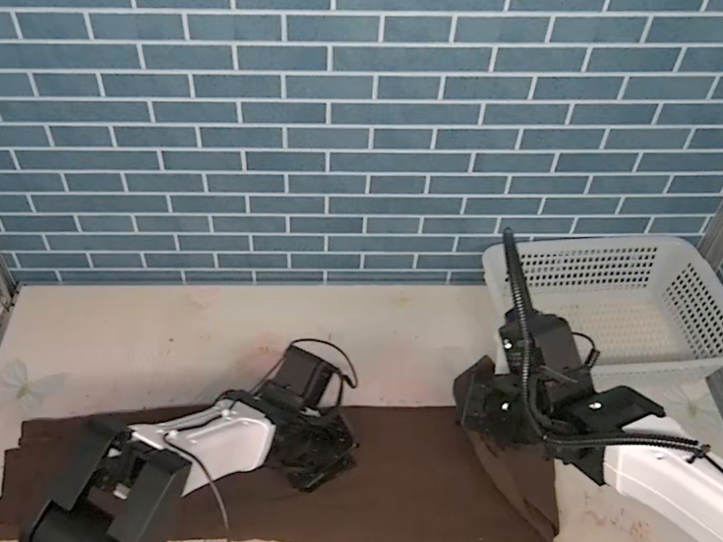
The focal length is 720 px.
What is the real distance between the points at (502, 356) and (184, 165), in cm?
61.3
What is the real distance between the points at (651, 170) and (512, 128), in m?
0.237
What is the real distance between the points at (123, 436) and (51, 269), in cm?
76.9
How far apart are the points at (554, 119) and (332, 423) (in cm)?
54.2
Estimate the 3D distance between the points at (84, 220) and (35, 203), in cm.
7.6
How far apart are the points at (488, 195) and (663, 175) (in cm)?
26.7
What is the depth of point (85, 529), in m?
0.541
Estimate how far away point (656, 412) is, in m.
0.612
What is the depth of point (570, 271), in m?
1.189
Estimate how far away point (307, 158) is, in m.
1.073
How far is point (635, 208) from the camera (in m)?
1.151
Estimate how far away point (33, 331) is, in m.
1.194
